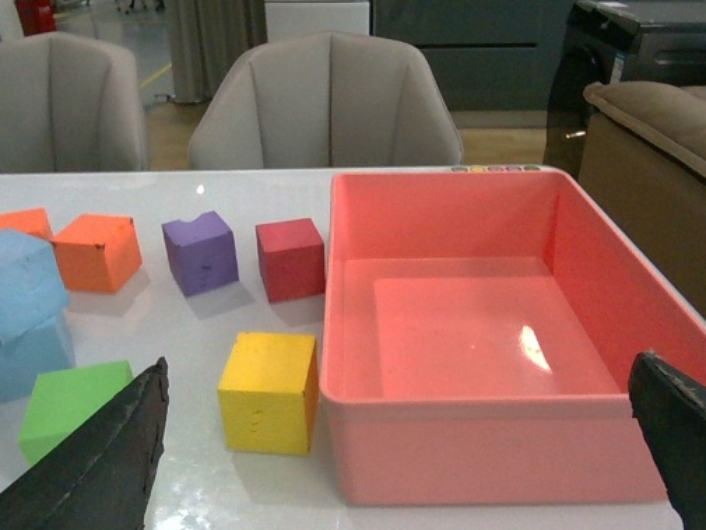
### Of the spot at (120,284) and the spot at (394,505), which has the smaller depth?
the spot at (394,505)

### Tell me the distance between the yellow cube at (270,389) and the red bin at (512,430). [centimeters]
around 15.5 centimetres

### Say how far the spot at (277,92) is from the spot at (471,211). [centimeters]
around 57.2 centimetres

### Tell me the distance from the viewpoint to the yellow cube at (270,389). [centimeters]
around 37.4 centimetres

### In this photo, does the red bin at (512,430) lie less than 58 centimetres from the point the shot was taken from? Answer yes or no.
yes

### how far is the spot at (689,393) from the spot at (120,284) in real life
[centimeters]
around 58.3 centimetres

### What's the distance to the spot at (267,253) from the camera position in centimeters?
around 53.5 centimetres

